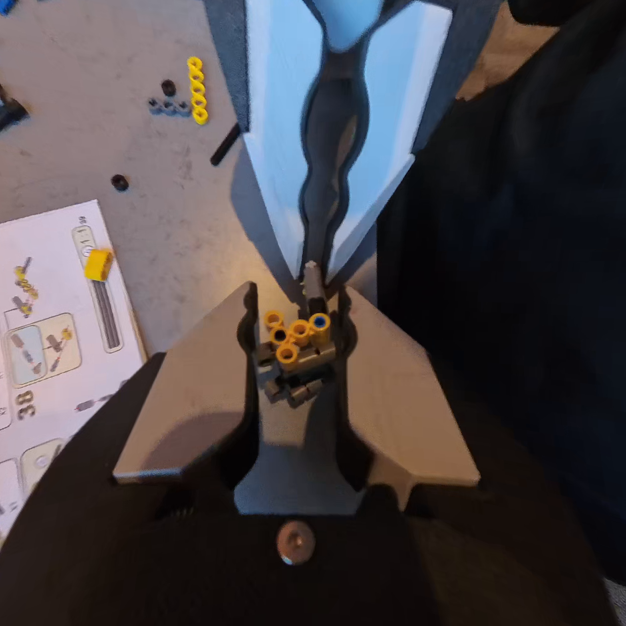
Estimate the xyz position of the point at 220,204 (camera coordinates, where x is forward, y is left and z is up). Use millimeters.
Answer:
(178, 52, 61)

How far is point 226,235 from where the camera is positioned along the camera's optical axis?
0.176 meters

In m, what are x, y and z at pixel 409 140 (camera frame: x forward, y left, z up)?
(0.120, -0.035, 0.063)

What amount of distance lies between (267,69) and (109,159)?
114 millimetres

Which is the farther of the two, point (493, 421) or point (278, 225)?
point (278, 225)

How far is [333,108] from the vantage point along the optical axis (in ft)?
0.651

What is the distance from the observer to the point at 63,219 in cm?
16.2

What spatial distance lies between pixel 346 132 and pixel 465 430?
18.5 cm

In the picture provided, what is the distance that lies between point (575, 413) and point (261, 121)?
16.3 cm

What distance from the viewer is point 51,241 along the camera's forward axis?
0.159 meters

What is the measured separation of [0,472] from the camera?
13.1 cm

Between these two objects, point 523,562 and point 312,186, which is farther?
point 312,186

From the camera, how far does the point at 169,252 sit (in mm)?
169

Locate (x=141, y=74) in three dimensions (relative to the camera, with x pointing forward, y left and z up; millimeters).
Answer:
(182, 99, 137)

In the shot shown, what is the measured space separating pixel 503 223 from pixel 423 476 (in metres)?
0.130

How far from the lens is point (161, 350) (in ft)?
0.525

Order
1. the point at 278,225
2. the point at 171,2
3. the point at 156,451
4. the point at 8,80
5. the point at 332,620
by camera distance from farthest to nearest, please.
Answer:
1. the point at 171,2
2. the point at 8,80
3. the point at 278,225
4. the point at 156,451
5. the point at 332,620

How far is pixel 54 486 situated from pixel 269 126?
0.121m

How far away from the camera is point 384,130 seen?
0.119 metres

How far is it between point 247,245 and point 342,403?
12.3cm

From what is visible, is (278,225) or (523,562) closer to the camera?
(523,562)

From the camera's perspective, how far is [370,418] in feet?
0.245

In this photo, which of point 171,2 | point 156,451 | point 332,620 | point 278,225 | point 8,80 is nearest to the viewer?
point 332,620
